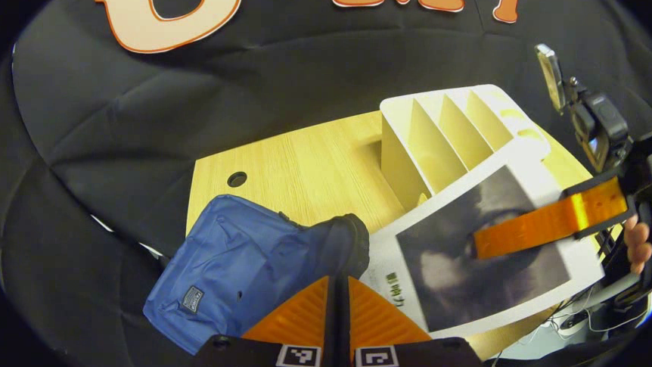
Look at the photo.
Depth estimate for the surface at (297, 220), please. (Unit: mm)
Estimated at 484 mm.
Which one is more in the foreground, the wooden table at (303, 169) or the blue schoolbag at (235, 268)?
The blue schoolbag is closer to the camera.
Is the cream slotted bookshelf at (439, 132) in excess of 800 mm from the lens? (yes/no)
no
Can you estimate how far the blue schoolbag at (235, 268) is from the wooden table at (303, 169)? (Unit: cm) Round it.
About 32 cm, straight-line.
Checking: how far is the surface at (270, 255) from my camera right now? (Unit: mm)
Roughly 341 mm from the viewpoint.
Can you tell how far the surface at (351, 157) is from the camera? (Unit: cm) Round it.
Roughly 58 cm.
